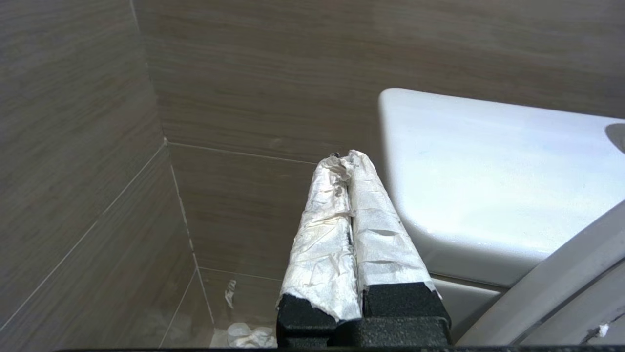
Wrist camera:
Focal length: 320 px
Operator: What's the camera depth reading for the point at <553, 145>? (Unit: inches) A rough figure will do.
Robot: The point at <553, 145> sits about 10 in away.
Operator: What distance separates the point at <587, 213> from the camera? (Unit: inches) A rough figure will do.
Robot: Estimated at 7 in.
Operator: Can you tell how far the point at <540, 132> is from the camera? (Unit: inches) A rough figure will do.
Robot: Depth: 11 in.
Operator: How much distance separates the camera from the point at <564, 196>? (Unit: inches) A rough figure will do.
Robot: 8 in or so.
